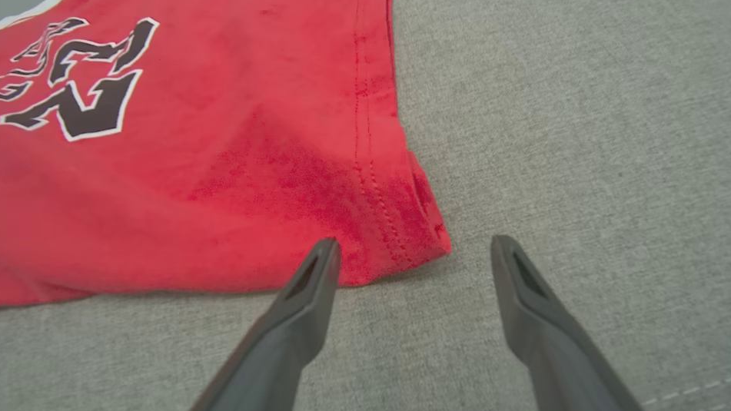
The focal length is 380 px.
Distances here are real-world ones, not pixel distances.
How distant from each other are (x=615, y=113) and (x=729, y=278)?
0.214 feet

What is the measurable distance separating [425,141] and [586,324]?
0.083m

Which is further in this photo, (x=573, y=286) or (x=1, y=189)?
(x=1, y=189)

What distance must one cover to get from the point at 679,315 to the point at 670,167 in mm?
48

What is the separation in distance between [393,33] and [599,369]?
0.556ft

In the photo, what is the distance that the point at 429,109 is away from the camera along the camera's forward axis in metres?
0.154

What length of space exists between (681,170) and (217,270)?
0.157 meters

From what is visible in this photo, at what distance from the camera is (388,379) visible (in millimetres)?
113

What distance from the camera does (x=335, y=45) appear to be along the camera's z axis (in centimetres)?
18.3

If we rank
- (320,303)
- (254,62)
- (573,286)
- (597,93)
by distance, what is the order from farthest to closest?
1. (254,62)
2. (597,93)
3. (573,286)
4. (320,303)

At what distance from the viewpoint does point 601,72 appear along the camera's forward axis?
142mm

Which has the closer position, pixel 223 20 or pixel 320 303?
pixel 320 303

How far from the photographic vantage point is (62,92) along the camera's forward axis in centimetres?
21.7

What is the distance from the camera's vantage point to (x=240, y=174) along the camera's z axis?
150 mm

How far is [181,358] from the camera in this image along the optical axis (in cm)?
13.1

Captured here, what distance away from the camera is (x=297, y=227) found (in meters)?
0.135

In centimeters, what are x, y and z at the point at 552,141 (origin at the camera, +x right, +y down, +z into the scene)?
(6.7, -2.3, 13.1)

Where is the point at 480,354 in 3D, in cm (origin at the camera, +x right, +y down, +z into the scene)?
(3.4, 4.4, 10.9)

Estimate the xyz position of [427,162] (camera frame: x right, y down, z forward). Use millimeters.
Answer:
(24, -16, 141)

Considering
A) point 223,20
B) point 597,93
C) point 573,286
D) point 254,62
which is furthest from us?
point 223,20

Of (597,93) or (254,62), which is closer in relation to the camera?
(597,93)

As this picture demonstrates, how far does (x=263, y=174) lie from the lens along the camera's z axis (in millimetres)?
146

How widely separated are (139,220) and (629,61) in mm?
196
